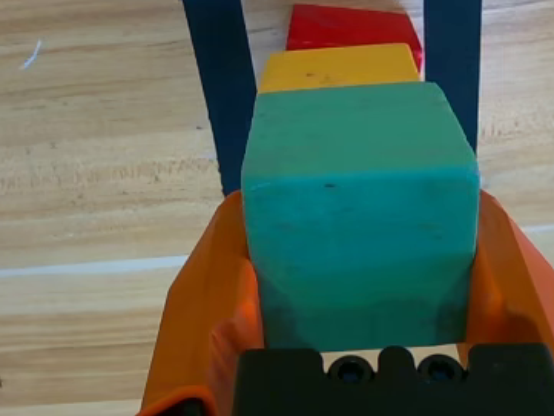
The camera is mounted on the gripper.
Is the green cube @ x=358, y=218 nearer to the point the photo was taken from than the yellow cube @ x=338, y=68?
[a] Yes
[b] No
a
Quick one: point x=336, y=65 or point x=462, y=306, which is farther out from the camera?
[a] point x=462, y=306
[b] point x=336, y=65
b
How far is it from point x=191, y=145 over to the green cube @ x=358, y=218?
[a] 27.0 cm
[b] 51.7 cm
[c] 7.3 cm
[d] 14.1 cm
d
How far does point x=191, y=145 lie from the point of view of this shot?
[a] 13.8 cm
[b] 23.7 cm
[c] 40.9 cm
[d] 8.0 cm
b
